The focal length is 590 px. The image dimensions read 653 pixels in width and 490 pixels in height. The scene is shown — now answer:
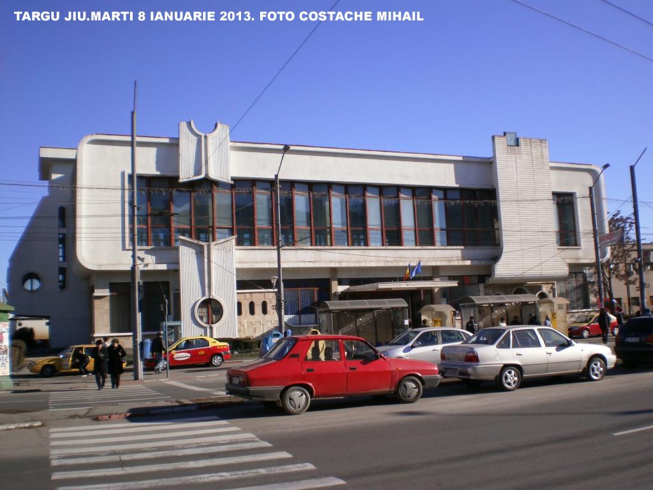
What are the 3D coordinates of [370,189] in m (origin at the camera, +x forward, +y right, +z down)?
(40.16, 2.96, -3.78)

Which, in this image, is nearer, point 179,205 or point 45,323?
point 179,205

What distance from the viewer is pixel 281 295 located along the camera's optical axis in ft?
94.9

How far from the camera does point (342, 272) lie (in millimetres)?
39094

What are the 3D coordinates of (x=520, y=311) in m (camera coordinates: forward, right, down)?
(37.22, 12.19, 4.14)

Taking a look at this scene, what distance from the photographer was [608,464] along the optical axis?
7.24 m

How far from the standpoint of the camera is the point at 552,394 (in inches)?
520

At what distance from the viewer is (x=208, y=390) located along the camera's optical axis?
17.7m

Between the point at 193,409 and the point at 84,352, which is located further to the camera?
the point at 84,352

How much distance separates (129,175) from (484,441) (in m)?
30.5

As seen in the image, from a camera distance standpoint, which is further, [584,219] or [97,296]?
[584,219]

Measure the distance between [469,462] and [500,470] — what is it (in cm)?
48

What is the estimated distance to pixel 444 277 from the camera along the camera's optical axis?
137 feet

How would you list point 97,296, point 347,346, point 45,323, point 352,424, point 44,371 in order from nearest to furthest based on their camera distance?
point 352,424 < point 347,346 < point 44,371 < point 97,296 < point 45,323

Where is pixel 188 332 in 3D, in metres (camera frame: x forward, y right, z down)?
(34.50, -8.03, 5.06)

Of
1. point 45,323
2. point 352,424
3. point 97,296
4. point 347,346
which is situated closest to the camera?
point 352,424

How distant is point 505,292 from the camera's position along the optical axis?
42.7 metres

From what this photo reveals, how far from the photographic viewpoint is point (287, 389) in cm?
1152

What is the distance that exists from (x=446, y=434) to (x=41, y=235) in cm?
4096

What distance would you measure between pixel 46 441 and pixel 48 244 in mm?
37488

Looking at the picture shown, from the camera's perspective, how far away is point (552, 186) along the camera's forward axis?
44875 mm

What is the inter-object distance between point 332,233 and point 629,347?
23320 millimetres

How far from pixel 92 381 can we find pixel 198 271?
12242 mm
